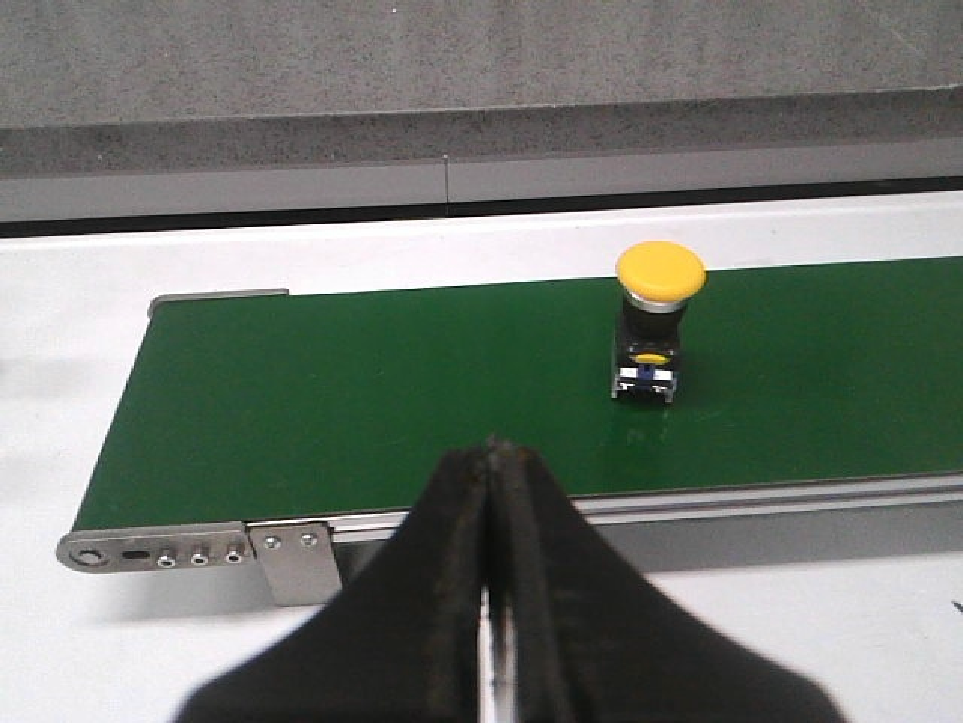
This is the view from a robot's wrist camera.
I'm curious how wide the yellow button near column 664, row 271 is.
3.7 centimeters
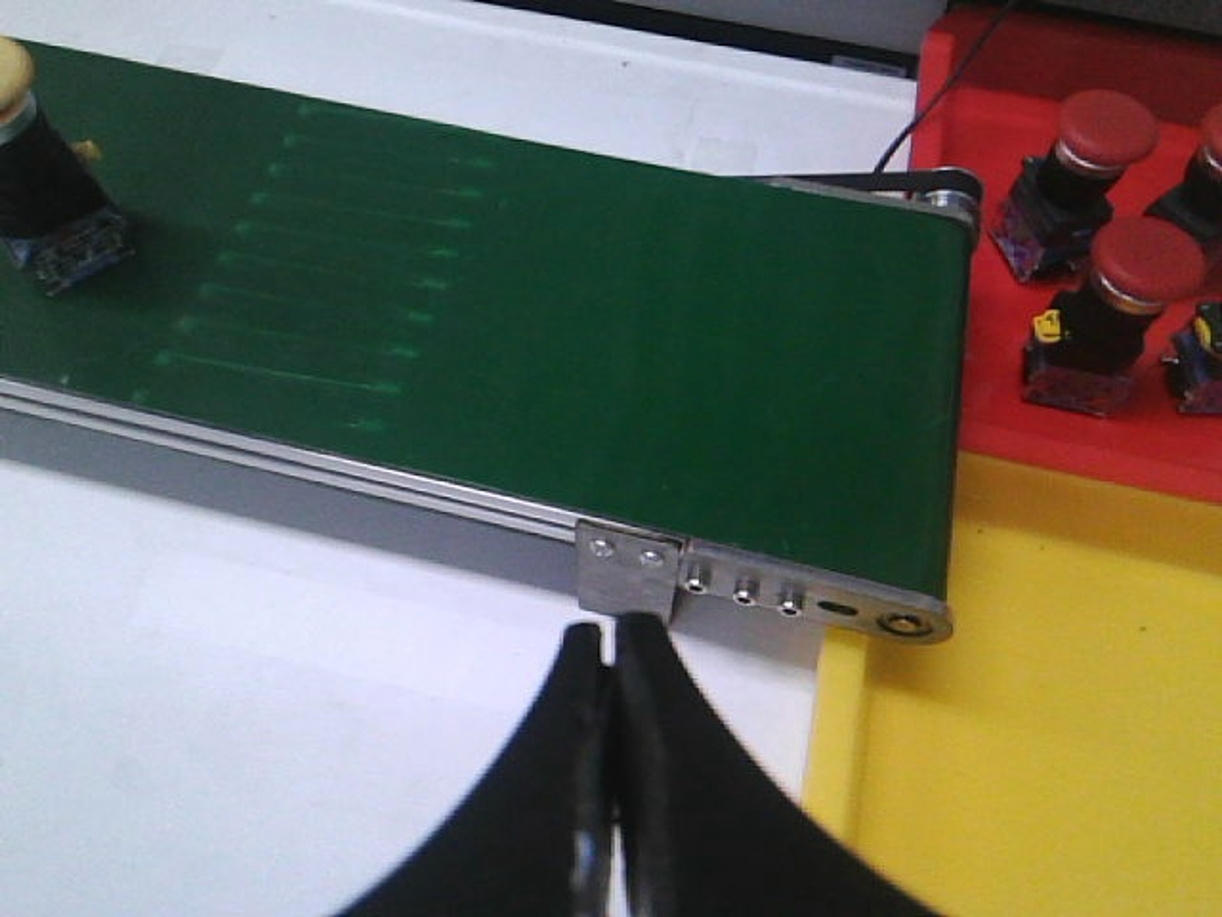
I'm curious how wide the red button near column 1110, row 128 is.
3.6 centimeters
